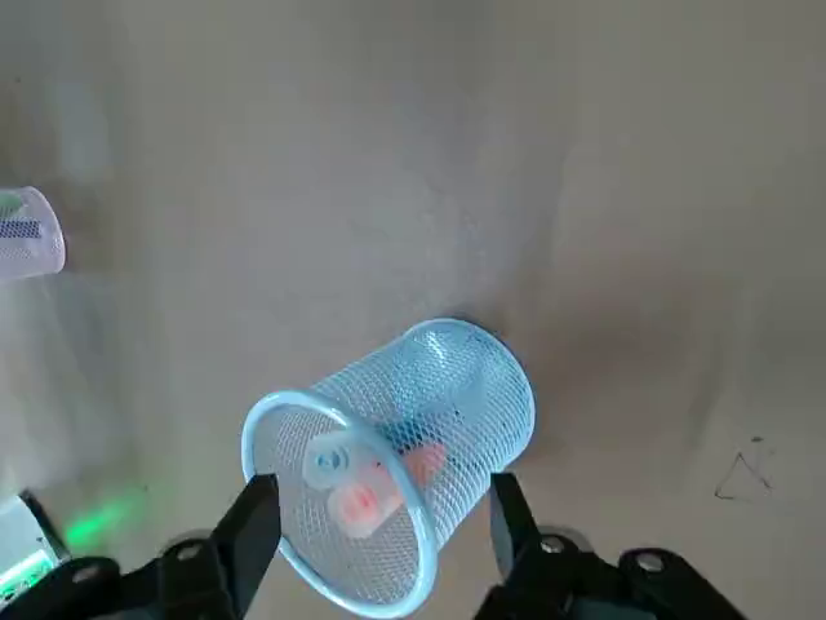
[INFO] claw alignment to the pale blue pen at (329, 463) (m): left 0.017 and up 0.010
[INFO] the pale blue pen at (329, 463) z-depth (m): 0.150
